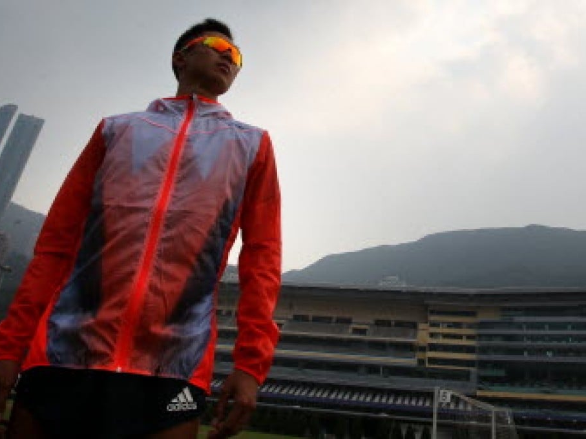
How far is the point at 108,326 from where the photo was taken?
1.46 m

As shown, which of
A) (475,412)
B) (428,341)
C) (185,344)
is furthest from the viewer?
(428,341)

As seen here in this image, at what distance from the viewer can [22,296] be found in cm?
166

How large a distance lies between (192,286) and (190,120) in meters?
0.72

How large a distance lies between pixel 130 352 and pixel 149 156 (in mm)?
724

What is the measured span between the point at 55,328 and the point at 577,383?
5550cm

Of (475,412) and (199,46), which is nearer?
(199,46)

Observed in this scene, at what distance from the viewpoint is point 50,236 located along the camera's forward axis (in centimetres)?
179

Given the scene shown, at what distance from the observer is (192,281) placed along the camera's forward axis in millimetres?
1602

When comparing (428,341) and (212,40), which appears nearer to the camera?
(212,40)

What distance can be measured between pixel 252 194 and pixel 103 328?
0.77m

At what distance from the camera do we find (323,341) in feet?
176

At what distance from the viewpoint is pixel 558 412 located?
43.1 metres

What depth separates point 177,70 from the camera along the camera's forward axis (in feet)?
7.63

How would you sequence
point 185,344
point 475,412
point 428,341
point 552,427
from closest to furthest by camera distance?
point 185,344
point 475,412
point 552,427
point 428,341

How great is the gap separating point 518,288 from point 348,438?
2360 cm

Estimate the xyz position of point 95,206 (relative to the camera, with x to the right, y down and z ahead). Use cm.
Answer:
(-71, -5, 172)

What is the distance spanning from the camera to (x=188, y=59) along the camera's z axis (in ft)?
7.21

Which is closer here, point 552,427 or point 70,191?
point 70,191

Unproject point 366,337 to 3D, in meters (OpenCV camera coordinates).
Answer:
(7.91, 12.80, 52.40)

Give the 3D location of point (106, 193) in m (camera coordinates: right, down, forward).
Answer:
(-0.67, -0.09, 1.73)

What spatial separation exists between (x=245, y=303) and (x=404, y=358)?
2033 inches

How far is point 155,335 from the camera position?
58.2 inches
